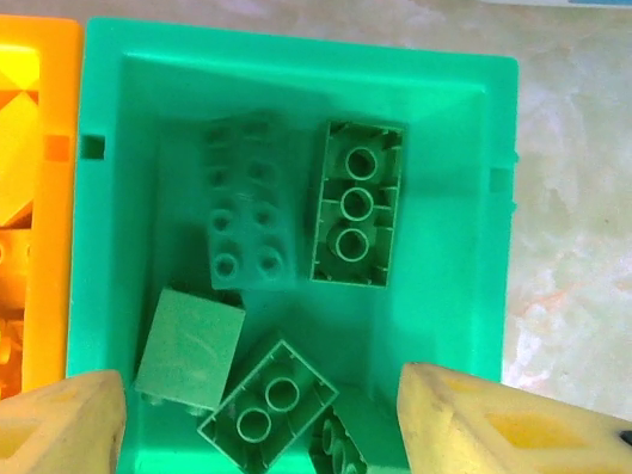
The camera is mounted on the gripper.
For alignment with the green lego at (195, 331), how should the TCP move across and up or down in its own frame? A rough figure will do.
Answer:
left by 2 cm and down by 4 cm
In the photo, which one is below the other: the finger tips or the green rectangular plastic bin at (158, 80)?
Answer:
the finger tips
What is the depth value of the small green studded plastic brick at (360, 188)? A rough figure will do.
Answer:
18 cm
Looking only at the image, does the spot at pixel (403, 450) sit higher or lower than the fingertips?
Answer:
lower
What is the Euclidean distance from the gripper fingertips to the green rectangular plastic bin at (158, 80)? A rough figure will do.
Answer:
10 cm
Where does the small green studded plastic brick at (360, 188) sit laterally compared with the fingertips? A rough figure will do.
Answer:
right by 4 cm
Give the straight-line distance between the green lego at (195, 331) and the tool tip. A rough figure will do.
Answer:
8 cm
